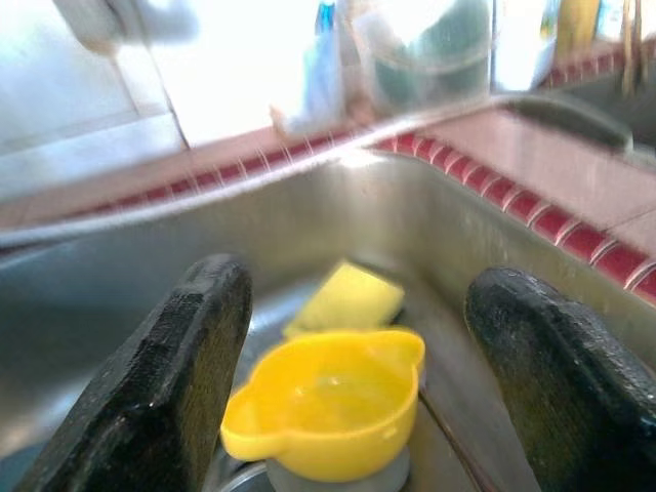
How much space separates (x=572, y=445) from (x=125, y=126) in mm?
375

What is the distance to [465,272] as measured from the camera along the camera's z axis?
30.3cm

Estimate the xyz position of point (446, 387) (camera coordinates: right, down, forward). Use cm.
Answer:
(9.0, 11.4, 32.4)

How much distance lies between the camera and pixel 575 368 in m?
0.064

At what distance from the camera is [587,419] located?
0.203 feet

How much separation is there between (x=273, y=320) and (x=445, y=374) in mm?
156

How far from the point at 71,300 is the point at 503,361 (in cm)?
32.2

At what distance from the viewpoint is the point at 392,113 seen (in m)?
0.329

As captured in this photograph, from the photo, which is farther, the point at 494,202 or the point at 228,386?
the point at 494,202

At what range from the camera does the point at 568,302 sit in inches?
2.97

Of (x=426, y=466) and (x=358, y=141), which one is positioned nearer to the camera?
(x=426, y=466)

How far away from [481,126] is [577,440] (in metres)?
0.293

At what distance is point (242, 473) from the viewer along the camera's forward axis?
27.2 centimetres

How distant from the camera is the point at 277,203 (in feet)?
1.095

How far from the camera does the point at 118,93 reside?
33.2 centimetres

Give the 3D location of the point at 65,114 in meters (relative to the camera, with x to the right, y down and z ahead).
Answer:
(-0.212, -0.102, 0.324)

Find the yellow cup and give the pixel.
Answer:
(328, 410)

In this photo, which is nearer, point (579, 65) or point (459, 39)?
point (459, 39)
